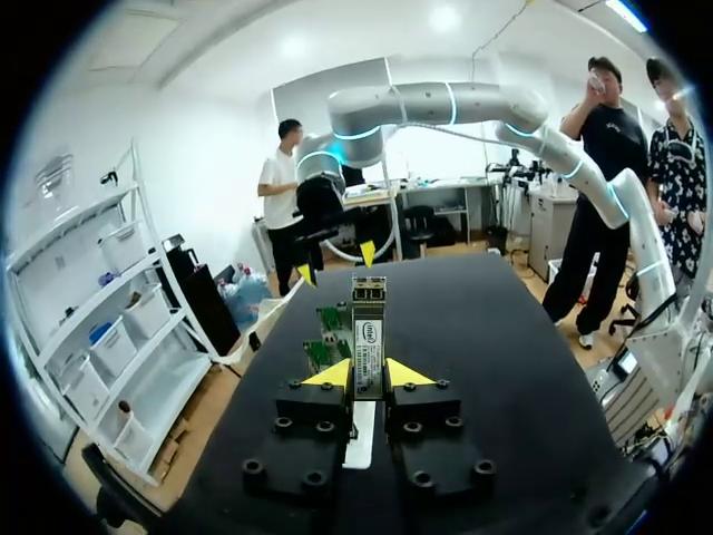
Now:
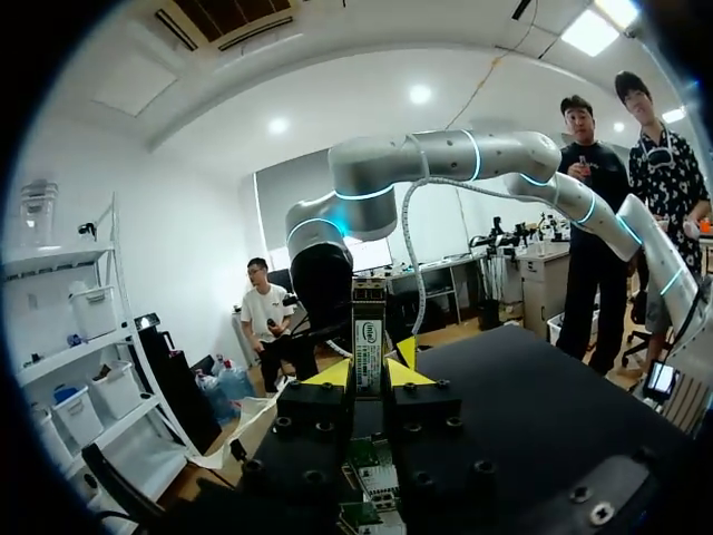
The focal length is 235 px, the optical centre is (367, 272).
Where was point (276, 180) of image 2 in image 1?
[295, 94]
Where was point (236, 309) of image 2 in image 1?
[256, 219]
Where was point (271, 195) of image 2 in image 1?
[290, 109]
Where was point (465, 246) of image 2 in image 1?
[482, 170]
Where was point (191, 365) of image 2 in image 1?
[214, 275]
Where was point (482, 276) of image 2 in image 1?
[496, 202]
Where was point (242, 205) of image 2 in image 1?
[260, 120]
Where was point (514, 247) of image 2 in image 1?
[528, 182]
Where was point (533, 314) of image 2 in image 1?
[537, 251]
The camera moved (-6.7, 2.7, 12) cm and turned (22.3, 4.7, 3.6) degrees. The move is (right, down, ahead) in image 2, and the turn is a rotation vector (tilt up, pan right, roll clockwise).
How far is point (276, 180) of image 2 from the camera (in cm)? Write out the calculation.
Same point in image 1: (295, 94)
Lens distortion: too large to triangulate
Depth by eye ≈ 297.5 cm
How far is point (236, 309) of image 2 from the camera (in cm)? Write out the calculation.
Same point in image 1: (256, 219)
Lens distortion: too large to triangulate
Depth by eye ≈ 250.1 cm
